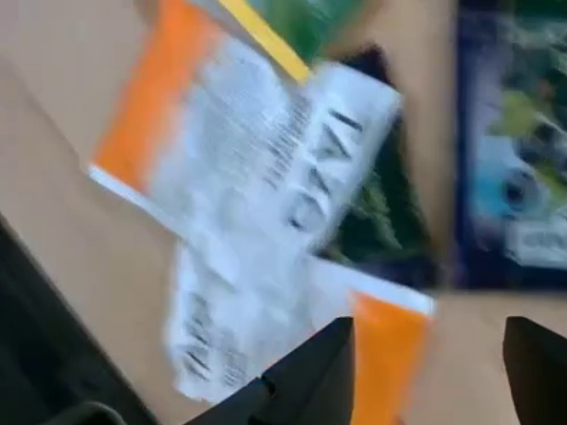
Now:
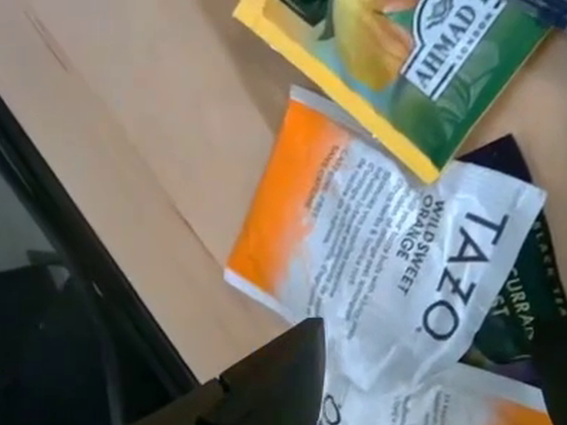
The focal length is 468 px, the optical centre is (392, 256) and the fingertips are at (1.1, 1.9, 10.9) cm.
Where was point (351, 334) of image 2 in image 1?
[219, 228]
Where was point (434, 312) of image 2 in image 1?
[300, 207]
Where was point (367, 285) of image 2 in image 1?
[236, 179]
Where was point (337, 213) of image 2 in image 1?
[209, 107]
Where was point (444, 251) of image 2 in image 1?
[311, 148]
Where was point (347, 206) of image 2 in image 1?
[219, 100]
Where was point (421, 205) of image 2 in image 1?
[291, 102]
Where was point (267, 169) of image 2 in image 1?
[140, 62]
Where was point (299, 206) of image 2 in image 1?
[173, 100]
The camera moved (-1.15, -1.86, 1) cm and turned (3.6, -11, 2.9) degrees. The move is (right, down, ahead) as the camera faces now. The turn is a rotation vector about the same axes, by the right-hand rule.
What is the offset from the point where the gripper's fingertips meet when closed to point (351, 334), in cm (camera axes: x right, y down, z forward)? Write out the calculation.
Same point in image 1: (219, 228)
Lens distortion: small
With the camera's turn undone = (219, 228) rotated by (-3.6, 11, -2.9) degrees = (315, 264)
Shift in y = 264 − 334 = -70 px
Pixels from centre = 264 − 256 = 8 px
Depth = (focal length × move down − pixels from centre × move ahead) ÷ shift = (468 × (-1.86) − 8 × 1) ÷ (-70) = (-870.48 − 8) ÷ (-70) = -878.48 ÷ (-70) = 12.5 cm
Right of the camera = (x − centre x) × depth ÷ focal length = (351 − 392) × 12.5 ÷ 468 = -1.1 cm
Down from the camera = (y − centre y) × depth ÷ focal length = (334 − 256) × 12.5 ÷ 468 = 2.1 cm
From the fingertips = (right, down, depth) − fingertips = (-1.1, 2.1, 12.5) − (1.1, 1.9, 10.9) = (-2.2, 0.2, 1.6) cm
Between the fingers? maybe
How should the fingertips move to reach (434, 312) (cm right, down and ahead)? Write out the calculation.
Same point in image 1: (300, 207)
Lens distortion: small
With the camera's turn undone = (300, 207) rotated by (-3.6, 11, -2.9) degrees = (390, 240)
Shift in y = 240 − 312 = -72 px
Pixels from centre = 240 − 256 = -16 px
Depth = (focal length × move down − pixels from centre × move ahead) ÷ shift = (468 × (-1.86) − (-16) × 1) ÷ (-72) = (-870.48 − (-16)) ÷ (-72) = -854.48 ÷ (-72) = 11.9 cm
Right of the camera = (x − centre x) × depth ÷ focal length = (434 − 392) × 11.9 ÷ 468 = 1.1 cm
Down from the camera = (y − centre y) × depth ÷ focal length = (312 − 256) × 11.9 ÷ 468 = 1.4 cm
From the fingertips = (right, down, depth) − fingertips = (1.1, 1.4, 11.9) − (1.1, 1.9, 10.9) = (0.0, -0.5, 1.0) cm
Between the fingers? maybe
